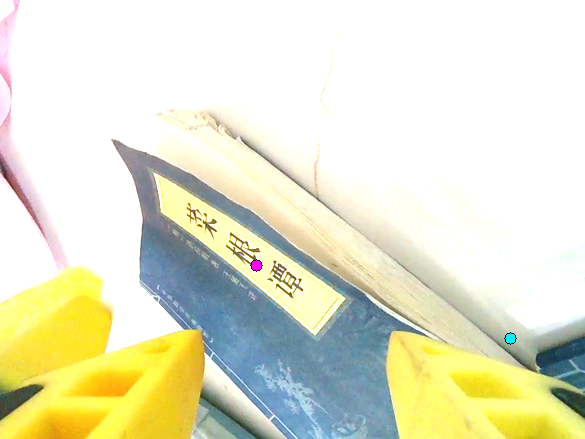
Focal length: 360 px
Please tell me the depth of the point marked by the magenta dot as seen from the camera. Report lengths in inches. 5.7
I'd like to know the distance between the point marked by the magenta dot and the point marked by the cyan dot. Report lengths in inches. 3.7
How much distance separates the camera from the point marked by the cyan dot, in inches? 4.7
